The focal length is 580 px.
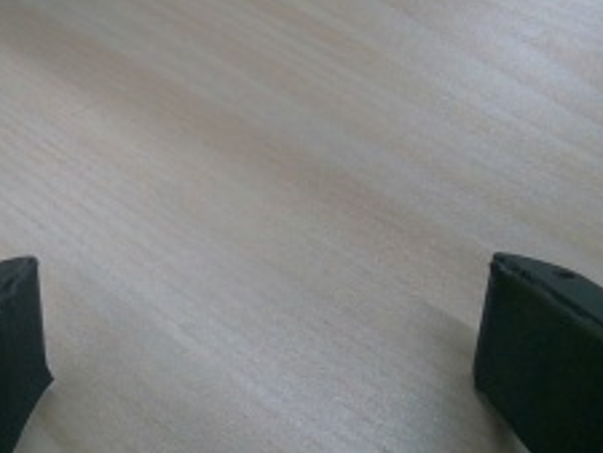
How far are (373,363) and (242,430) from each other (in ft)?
0.089

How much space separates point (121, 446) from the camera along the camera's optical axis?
0.319 feet

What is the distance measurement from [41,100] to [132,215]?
0.139 ft

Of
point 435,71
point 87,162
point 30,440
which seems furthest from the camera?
point 435,71

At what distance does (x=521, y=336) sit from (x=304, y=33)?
10.0cm

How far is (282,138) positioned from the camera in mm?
135

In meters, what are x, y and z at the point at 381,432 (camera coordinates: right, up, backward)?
(0.014, -0.036, -0.104)

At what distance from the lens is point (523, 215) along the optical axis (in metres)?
0.131

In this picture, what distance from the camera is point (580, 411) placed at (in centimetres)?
7.5

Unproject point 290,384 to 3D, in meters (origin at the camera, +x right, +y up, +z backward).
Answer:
(-0.002, -0.029, -0.106)

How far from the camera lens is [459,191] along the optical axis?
132mm

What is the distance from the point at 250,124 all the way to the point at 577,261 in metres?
0.074

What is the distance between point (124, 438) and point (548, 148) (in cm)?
11.0

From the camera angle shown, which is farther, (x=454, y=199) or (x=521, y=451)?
(x=454, y=199)

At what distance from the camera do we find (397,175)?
13.3cm

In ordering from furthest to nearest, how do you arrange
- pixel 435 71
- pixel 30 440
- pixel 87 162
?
pixel 435 71, pixel 87 162, pixel 30 440

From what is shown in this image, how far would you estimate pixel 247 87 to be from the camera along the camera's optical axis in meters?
0.143

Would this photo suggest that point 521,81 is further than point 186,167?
Yes

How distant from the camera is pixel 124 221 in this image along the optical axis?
120 mm

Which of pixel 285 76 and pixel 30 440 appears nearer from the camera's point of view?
pixel 30 440

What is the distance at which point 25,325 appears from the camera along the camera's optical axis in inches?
3.04

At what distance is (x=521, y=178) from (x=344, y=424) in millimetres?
68

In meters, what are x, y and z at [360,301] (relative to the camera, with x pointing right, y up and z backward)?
(0.011, -0.015, -0.116)
